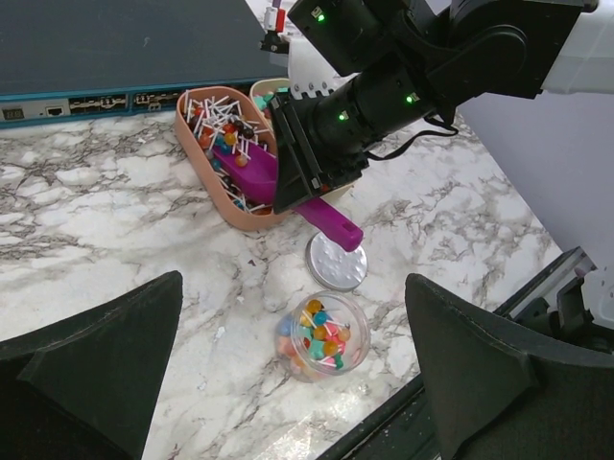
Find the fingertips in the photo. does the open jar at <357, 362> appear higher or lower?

lower

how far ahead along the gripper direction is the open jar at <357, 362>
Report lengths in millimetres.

61 mm

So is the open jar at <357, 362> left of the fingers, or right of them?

right

